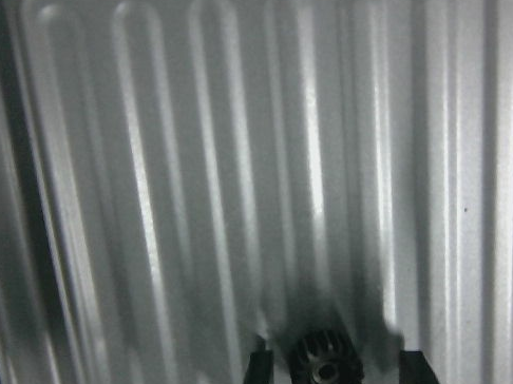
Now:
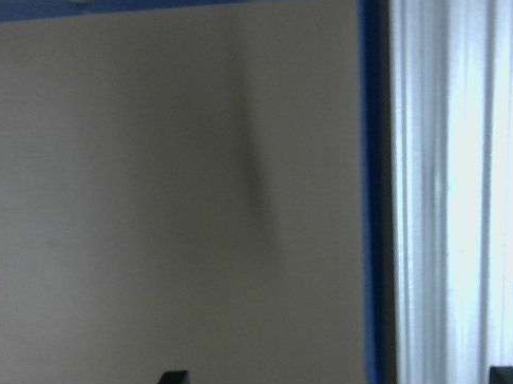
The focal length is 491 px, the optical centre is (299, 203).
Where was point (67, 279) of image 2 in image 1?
out of view
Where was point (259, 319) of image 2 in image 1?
out of view
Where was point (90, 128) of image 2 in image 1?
out of view
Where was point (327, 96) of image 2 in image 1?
out of view
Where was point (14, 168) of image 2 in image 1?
out of view
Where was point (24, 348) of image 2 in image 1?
out of view
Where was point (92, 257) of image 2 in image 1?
out of view
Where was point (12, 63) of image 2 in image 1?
out of view
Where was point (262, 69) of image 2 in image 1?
out of view
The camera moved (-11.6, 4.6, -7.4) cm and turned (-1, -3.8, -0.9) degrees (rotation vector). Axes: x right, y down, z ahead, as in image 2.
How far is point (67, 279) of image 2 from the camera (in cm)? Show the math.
Same point in image 1: out of view, so can't triangulate
Depth ≈ 24.5 cm
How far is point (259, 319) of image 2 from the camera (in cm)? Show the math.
Same point in image 1: out of view, so can't triangulate
Depth ≈ 24.9 cm
